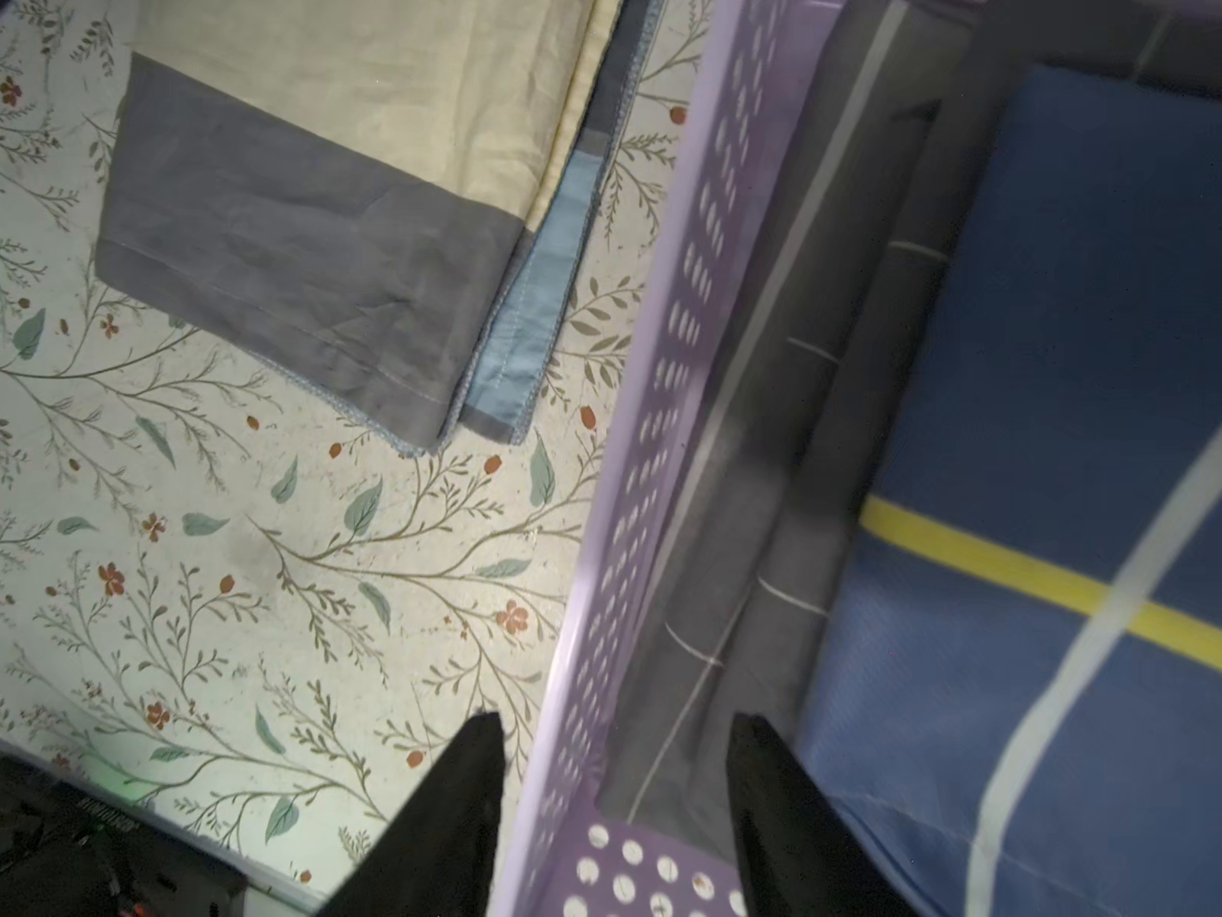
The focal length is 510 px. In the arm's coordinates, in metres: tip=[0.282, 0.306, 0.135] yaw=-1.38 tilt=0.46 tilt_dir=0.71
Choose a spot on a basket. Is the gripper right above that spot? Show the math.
Basket: pixel (584, 864)
Going straight down, the gripper lands at: (685, 592)
Offset right in the picture ~ -0.036 m
Offset up in the picture ~ -0.102 m
Picture right, in the arm's axes = (cos(yaw), sin(yaw)) = (cos(-1.38), sin(-1.38)) = (0.190, -0.982)
Picture up, in the arm's axes = (-sin(yaw), cos(yaw)) = (0.982, 0.190)
Move = offset right * picture right + offset up * picture up = -0.036 * (0.190, -0.982) + (-0.102) * (0.982, 0.190) = (-0.107, 0.016) m
New position = tip + move = (0.282, 0.306) + (-0.107, 0.016) = (0.175, 0.322) m
Length of the move = sqrt((-0.107)**2 + 0.016**2) = 0.108 m
Lined up (within 0.02 m)? 0.108 >= 0.02, so no
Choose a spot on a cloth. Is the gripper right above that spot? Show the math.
Cloth: pixel (1165, 224)
Going straight down, the gripper lands at: (685, 592)
Offset right in the picture ~ 0.112 m
Offset up in the picture ~ 0.098 m
Picture right, in the arm's axes = (cos(yaw), sin(yaw)) = (cos(-1.38), sin(-1.38)) = (0.190, -0.982)
Picture up, in the arm's axes = (-sin(yaw), cos(yaw)) = (0.982, 0.190)
Move = offset right * picture right + offset up * picture up = 0.112 * (0.190, -0.982) + 0.098 * (0.982, 0.190) = (0.118, -0.091) m
New position = tip + move = (0.282, 0.306) + (0.118, -0.091) = (0.400, 0.215) m
Length of the move = sqrt(0.118**2 + (-0.091)**2) = 0.149 m
Lined up (within 0.02 m)? 0.149 >= 0.02, so no
